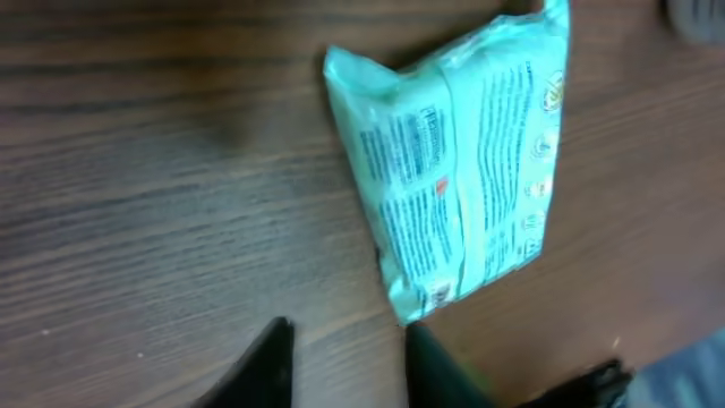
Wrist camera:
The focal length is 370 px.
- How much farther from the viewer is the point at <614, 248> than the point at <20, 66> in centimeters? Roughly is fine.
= 16
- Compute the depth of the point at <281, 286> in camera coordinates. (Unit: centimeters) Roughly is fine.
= 15
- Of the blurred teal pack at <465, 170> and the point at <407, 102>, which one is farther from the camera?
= blurred teal pack at <465, 170>
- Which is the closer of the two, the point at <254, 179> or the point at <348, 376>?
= point at <254, 179>
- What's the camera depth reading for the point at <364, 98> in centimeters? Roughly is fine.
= 10
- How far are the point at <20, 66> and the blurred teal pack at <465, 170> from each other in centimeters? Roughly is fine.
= 12
